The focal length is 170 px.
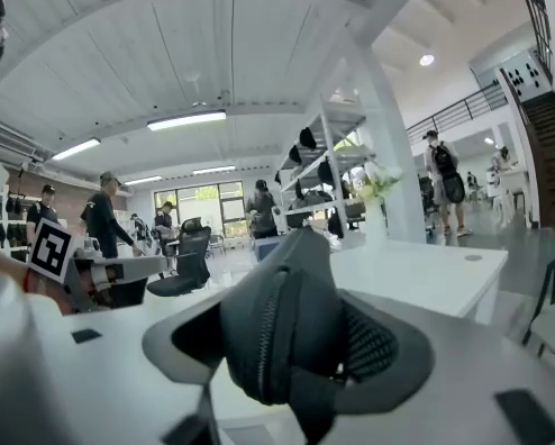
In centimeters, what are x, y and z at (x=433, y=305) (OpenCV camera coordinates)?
(30.8, 17.6, 25.0)

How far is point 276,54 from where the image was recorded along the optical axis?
1.485 metres

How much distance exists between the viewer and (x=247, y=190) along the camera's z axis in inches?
188.51

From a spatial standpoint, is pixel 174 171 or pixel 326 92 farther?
pixel 174 171

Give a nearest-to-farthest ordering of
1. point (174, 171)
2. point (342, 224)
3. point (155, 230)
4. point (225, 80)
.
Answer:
point (342, 224)
point (225, 80)
point (155, 230)
point (174, 171)

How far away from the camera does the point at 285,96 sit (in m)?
2.344

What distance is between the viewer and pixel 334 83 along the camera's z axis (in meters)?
1.792

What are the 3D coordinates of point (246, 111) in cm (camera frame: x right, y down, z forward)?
(-53.3, -181.6, 244.0)

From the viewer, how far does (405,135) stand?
111.8 centimetres

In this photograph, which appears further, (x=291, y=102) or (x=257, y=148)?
(x=257, y=148)

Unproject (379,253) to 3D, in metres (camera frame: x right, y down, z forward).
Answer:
(0.429, 0.139, 0.651)

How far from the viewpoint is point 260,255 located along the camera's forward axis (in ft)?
6.785

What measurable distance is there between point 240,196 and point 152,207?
2791mm

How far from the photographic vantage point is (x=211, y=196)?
14.869 feet

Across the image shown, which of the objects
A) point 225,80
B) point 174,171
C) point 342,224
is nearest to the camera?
point 342,224

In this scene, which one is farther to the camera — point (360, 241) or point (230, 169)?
point (230, 169)

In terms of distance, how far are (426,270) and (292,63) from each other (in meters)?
2.559

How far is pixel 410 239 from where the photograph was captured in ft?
3.690

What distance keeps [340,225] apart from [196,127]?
3.190m

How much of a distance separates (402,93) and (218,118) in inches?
235.18

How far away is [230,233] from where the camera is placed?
15.320 feet

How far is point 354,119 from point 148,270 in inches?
78.33

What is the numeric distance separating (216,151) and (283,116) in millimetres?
2040
